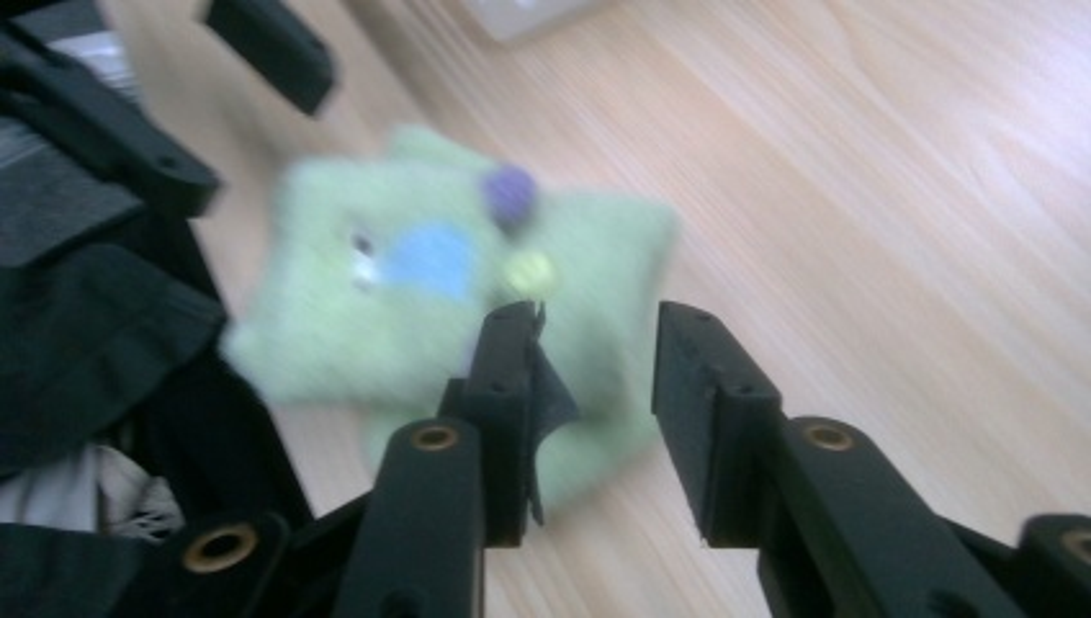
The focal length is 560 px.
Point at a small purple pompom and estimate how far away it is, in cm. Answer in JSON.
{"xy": [510, 186], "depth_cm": 13.9}
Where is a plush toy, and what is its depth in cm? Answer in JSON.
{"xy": [425, 238], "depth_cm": 13.7}
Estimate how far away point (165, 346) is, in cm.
26.6
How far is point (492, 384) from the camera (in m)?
0.075
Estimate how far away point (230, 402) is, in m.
0.257
